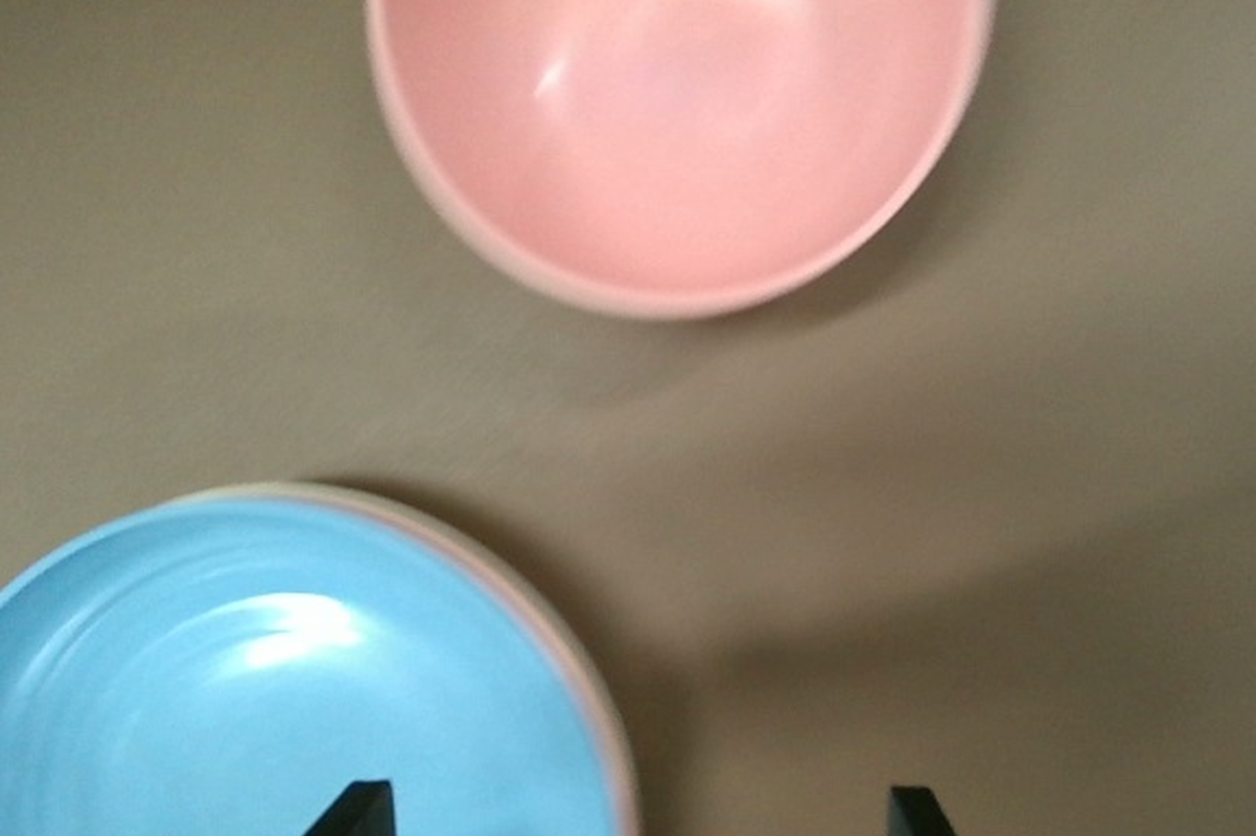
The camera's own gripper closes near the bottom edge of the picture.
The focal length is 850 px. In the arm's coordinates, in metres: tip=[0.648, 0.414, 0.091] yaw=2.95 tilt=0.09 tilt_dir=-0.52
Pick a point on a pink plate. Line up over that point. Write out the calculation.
Pink plate: pixel (659, 145)
Spot straight below the gripper: (694, 670)
Offset right in the picture ~ -0.006 m
Offset up in the picture ~ 0.150 m
Picture right, in the arm's axes = (cos(yaw), sin(yaw)) = (cos(2.95), sin(2.95)) = (-0.982, 0.190)
Picture up, in the arm's axes = (-sin(yaw), cos(yaw)) = (-0.190, -0.982)
Move = offset right * picture right + offset up * picture up = -0.006 * (-0.982, 0.190) + 0.150 * (-0.190, -0.982) = (-0.023, -0.148) m
Goal = tip + move = (0.648, 0.414) + (-0.023, -0.148) = (0.625, 0.266) m
Length of the move = sqrt((-0.023)**2 + (-0.148)**2) = 0.150 m
Lined up before moving (within 0.02 m)? 0.150 >= 0.02, so no
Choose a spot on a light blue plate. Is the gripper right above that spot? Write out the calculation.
Light blue plate: pixel (222, 659)
Spot straight below the gripper: (694, 670)
Offset right in the picture ~ -0.140 m
Offset up in the picture ~ 0.006 m
Picture right, in the arm's axes = (cos(yaw), sin(yaw)) = (cos(2.95), sin(2.95)) = (-0.982, 0.190)
Picture up, in the arm's axes = (-sin(yaw), cos(yaw)) = (-0.190, -0.982)
Move = offset right * picture right + offset up * picture up = -0.140 * (-0.982, 0.190) + 0.006 * (-0.190, -0.982) = (0.136, -0.032) m
Goal = tip + move = (0.648, 0.414) + (0.136, -0.032) = (0.784, 0.382) m
Length of the move = sqrt(0.136**2 + (-0.032)**2) = 0.140 m
Lined up (within 0.02 m)? 0.140 >= 0.02, so no
